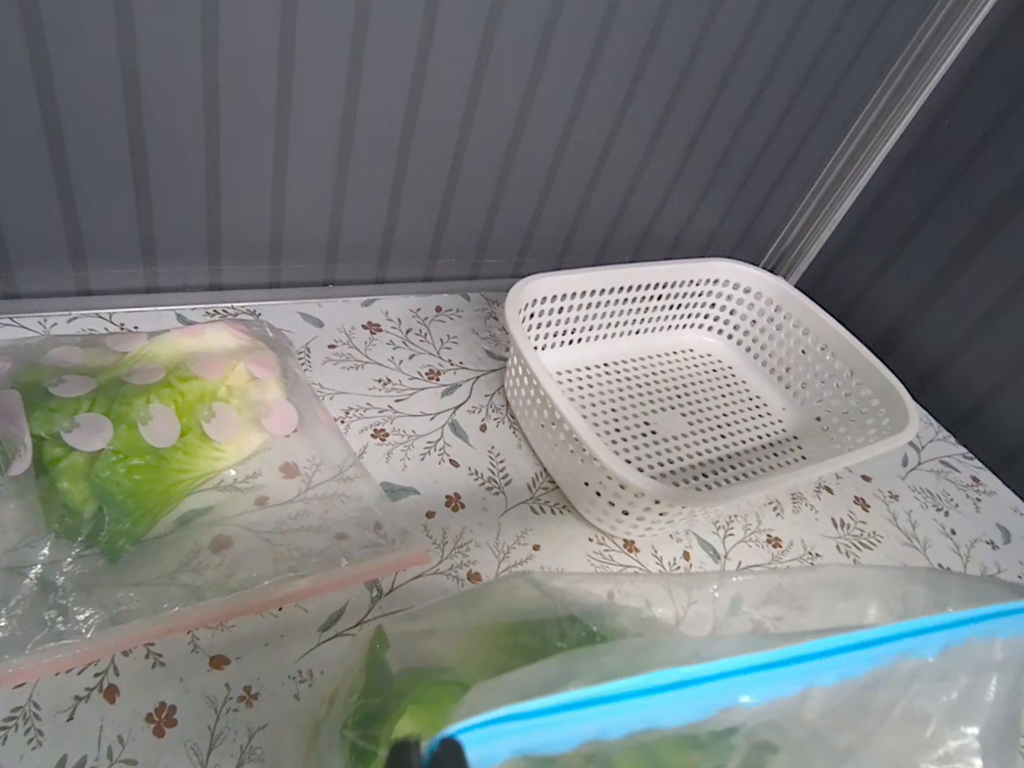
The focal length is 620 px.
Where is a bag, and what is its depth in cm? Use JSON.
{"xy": [105, 417], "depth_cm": 34.0}
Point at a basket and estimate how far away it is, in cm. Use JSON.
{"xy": [694, 390], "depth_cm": 62.0}
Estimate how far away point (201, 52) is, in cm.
45.7
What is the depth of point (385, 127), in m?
0.548
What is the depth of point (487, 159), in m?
0.606
